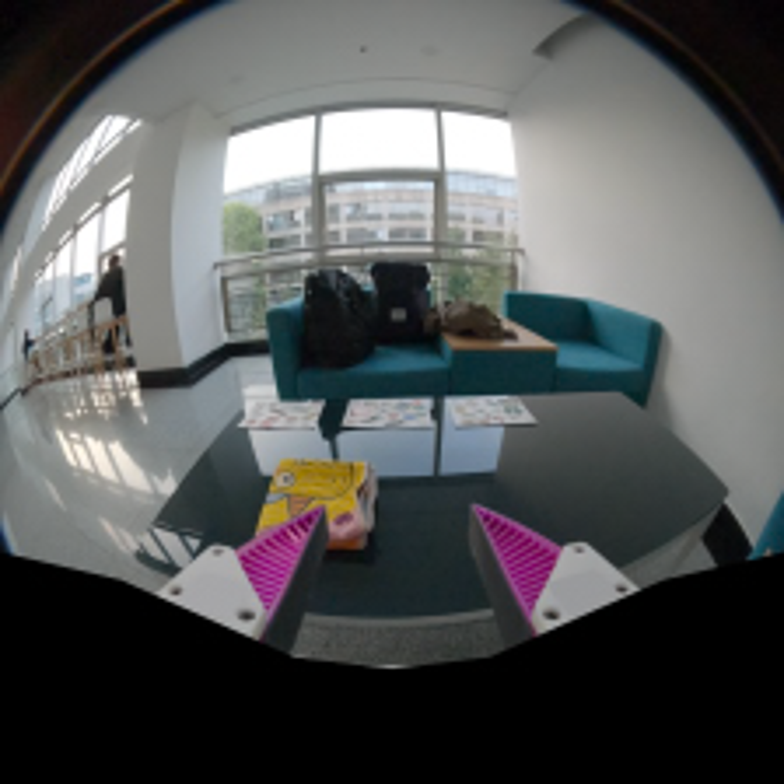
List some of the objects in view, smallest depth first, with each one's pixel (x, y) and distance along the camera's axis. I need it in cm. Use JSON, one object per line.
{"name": "yellow snack bag", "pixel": [299, 484], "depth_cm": 46.6}
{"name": "printed paper sheet", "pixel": [488, 411], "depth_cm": 75.9}
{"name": "printed paper sheet", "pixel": [281, 414], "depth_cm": 76.6}
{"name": "printed paper sheet", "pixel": [362, 411], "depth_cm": 77.5}
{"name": "black backpack", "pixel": [337, 309], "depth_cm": 109.8}
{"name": "brown bag", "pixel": [477, 320], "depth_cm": 118.5}
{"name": "teal sofa", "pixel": [600, 348], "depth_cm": 145.0}
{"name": "black backpack", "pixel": [400, 288], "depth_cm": 149.2}

